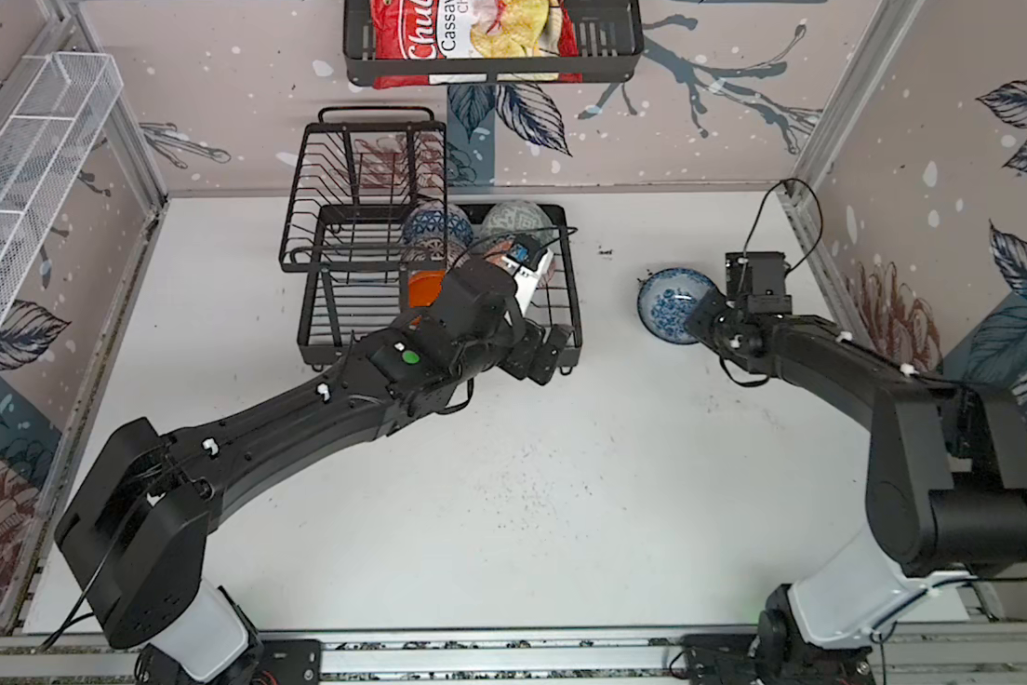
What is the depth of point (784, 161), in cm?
124.6
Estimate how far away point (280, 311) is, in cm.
108.2
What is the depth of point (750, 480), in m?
0.91
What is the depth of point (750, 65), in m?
1.11
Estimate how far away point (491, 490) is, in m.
0.89
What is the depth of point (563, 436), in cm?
93.4
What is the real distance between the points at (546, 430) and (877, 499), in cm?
47.4
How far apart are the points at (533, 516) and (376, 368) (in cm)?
40.7
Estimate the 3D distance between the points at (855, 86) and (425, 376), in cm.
92.8
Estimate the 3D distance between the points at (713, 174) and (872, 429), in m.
0.83
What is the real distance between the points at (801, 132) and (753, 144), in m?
0.08
